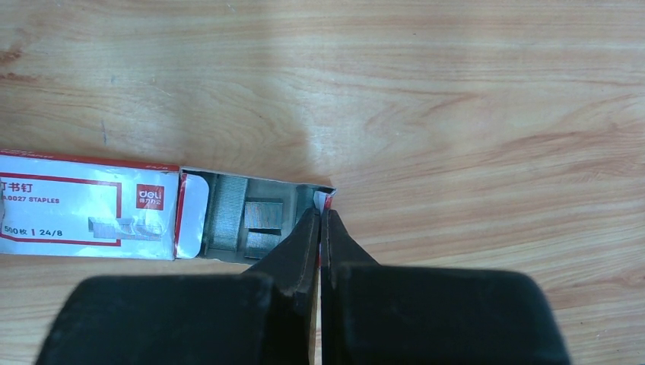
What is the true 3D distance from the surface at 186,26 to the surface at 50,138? about 6.9 centimetres
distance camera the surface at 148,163 about 13.2 centimetres
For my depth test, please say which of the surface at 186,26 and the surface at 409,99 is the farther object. the surface at 409,99
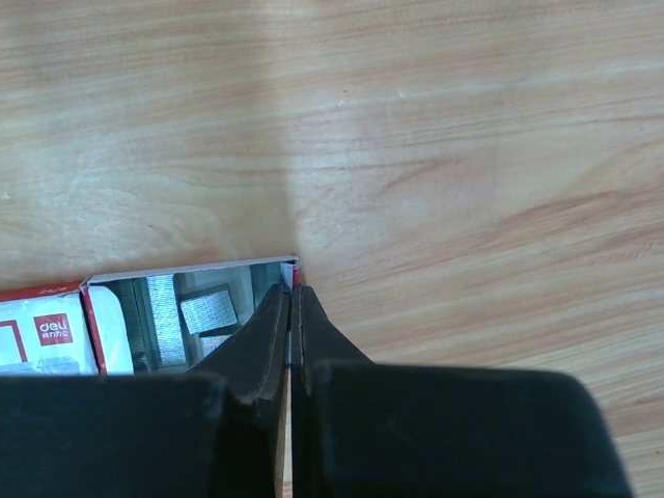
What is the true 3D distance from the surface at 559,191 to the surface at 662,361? about 9.2 centimetres
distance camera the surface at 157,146 about 13.0 centimetres
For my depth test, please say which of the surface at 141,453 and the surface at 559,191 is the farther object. the surface at 559,191
